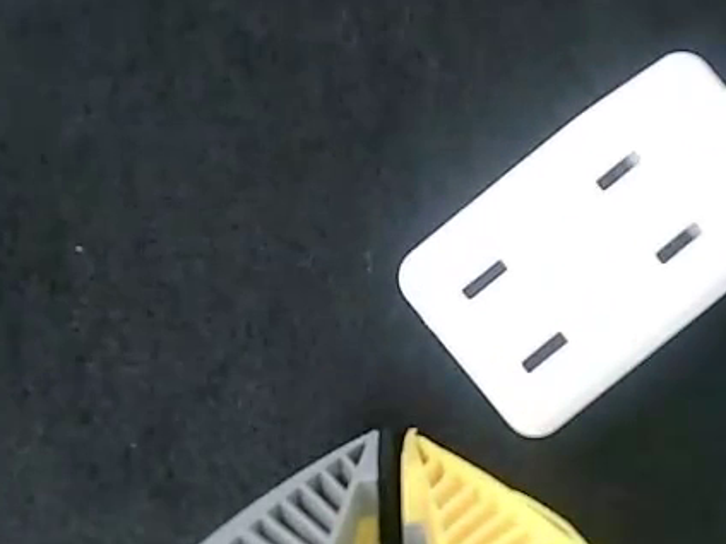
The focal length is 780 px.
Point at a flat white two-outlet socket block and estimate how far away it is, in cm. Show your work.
Pixel: (610, 262)
Opposite edges: (548, 141), (693, 319)
Size in the image = sqrt((693 - 548)^2 + (319 - 141)^2) = 230 px
Real size: about 2.9 cm
Depth = focal length * real size / size in the image = 780 * 2.9 / 230 = 9.8 cm
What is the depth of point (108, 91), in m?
0.120
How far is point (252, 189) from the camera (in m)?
0.120
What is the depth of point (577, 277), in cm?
9.7
